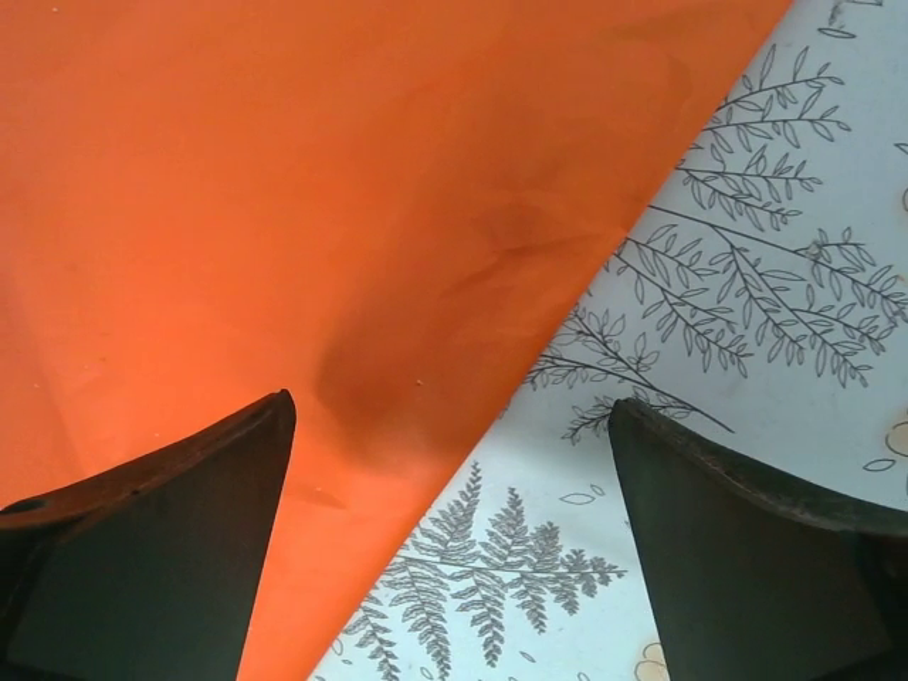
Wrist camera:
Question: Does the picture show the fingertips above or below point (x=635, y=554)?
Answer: Above

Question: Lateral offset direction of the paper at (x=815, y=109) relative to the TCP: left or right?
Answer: Right

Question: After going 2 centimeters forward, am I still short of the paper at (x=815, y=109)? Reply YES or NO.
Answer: YES

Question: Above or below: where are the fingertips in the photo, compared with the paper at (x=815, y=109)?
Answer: Below

